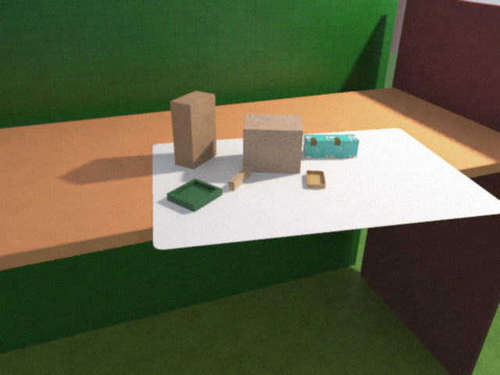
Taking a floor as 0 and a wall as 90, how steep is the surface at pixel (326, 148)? Around 90 degrees.
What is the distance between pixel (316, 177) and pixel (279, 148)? Around 4.0 inches.
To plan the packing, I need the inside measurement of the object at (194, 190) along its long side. Around 2.6 inches.
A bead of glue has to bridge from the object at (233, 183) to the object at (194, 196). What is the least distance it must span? Around 1.0 inches.
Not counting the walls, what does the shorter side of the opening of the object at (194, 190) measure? Around 2.2 inches.
